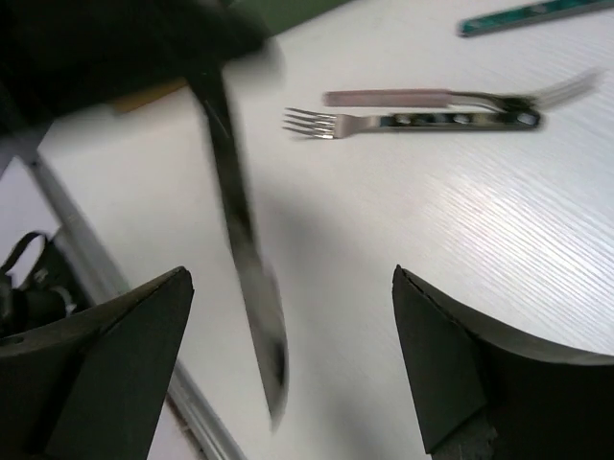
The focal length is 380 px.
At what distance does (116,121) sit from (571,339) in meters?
0.553

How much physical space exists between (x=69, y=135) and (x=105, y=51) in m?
0.524

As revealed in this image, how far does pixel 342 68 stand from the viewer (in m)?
0.365

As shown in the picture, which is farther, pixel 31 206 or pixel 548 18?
pixel 31 206

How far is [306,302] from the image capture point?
0.338 metres

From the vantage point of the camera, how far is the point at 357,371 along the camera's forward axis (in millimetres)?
308

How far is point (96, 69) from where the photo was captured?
11.9 centimetres

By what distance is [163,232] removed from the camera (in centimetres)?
43.0

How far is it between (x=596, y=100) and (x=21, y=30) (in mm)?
336

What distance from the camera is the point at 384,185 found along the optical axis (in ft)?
1.071

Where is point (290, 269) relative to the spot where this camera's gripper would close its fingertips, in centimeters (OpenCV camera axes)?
(-1.0, 1.5, 20.2)

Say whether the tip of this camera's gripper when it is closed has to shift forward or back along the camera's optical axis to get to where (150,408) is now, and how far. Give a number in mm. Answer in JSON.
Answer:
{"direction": "back", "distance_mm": 39}

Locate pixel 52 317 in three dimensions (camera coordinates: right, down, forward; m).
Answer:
(-0.297, 0.095, 0.432)

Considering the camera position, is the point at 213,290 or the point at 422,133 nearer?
the point at 422,133

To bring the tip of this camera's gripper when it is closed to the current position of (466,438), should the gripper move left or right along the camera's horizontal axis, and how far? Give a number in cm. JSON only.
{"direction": "right", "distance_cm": 4.1}

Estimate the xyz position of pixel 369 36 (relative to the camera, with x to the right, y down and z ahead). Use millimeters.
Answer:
(60, -192, 359)

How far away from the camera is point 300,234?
0.353 meters

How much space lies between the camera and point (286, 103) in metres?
0.387

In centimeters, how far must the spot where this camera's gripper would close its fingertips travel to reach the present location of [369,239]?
18.5

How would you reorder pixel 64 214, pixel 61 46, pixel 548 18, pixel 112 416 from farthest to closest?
pixel 64 214 > pixel 548 18 > pixel 61 46 > pixel 112 416

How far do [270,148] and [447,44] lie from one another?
18.8 cm

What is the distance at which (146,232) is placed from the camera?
44.2 centimetres

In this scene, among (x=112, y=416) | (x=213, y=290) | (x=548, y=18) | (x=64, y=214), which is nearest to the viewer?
(x=112, y=416)

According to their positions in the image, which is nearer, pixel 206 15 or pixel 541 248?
pixel 206 15

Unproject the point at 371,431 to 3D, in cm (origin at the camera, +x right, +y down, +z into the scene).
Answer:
(5.1, 15.5, 29.5)

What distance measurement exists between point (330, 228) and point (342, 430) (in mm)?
170

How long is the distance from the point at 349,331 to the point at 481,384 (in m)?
0.247
